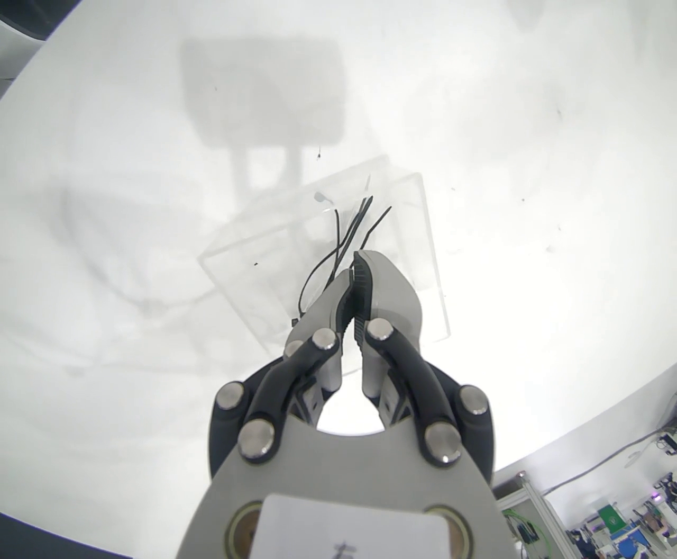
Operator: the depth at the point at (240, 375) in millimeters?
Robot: 183 millimeters
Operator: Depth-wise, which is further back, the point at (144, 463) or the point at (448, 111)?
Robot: the point at (144, 463)
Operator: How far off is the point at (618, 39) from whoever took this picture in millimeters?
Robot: 124 millimeters
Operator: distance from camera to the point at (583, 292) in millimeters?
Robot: 214 millimeters
